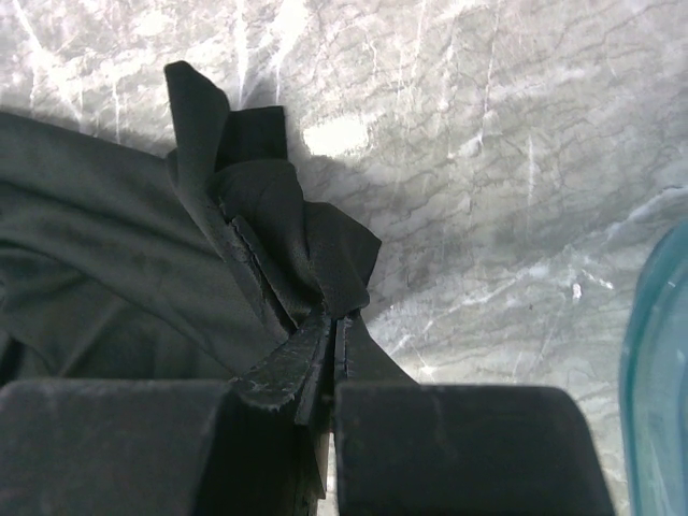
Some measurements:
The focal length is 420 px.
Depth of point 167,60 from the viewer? Approx. 21.7 cm
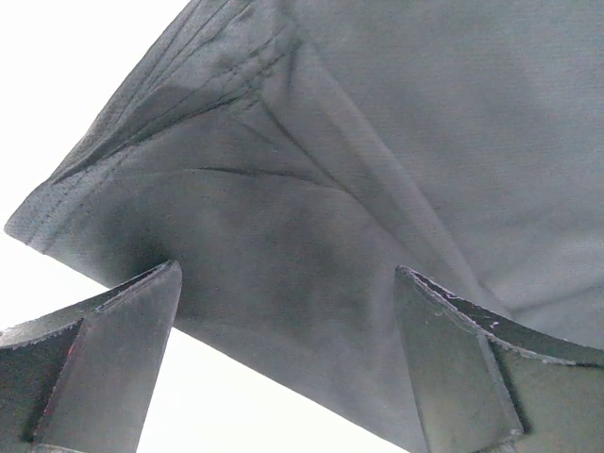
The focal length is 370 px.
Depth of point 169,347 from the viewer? Approx. 17.4 cm
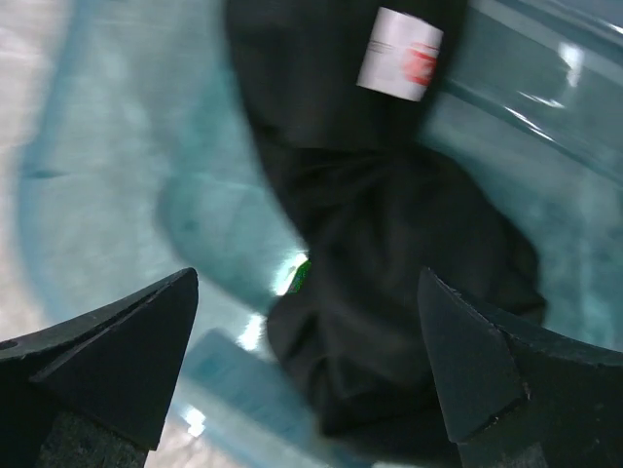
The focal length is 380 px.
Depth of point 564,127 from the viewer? Approx. 21.1 cm
